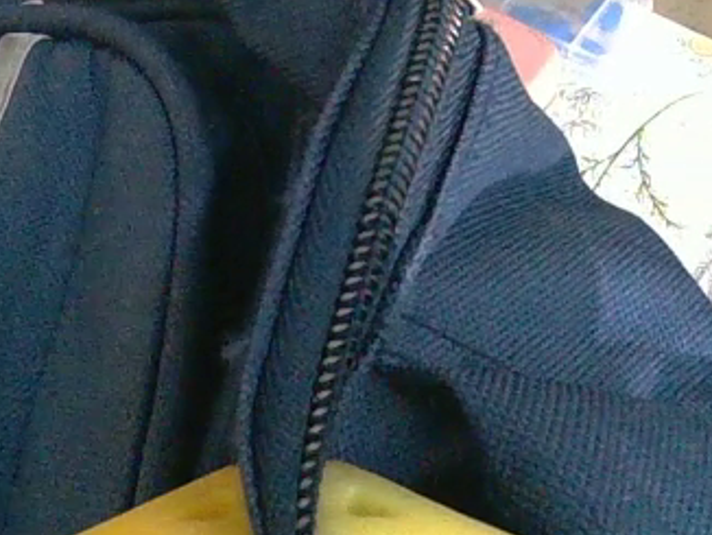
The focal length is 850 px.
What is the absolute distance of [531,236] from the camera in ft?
0.379

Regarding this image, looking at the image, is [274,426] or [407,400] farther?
[407,400]

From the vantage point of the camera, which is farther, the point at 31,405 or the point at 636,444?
the point at 31,405

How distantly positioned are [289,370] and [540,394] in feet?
0.121

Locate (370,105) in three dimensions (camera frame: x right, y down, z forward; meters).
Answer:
(0.001, -0.017, 0.089)

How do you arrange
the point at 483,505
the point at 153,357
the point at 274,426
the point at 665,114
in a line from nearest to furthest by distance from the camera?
the point at 274,426
the point at 483,505
the point at 153,357
the point at 665,114

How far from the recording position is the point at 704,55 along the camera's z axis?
321 mm

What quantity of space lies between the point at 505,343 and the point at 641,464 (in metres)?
0.020

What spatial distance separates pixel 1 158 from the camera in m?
0.151

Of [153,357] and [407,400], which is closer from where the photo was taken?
[407,400]

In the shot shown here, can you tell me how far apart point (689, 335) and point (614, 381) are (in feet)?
0.049

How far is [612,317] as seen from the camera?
4.49 inches

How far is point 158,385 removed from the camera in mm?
127

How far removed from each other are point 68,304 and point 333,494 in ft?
0.256

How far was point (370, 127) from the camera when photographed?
0.088m

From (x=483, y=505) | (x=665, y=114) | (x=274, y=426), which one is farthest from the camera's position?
(x=665, y=114)

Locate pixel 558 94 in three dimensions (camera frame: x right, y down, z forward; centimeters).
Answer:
(7.3, -6.3, 31.5)

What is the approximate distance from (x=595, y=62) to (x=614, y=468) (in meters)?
0.253

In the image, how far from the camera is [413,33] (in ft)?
0.306

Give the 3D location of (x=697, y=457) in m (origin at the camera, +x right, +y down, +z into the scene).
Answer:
(0.038, 0.021, 0.100)

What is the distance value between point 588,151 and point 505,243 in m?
0.201

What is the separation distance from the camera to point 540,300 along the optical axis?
0.367 ft

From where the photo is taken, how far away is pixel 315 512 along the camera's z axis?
0.073m
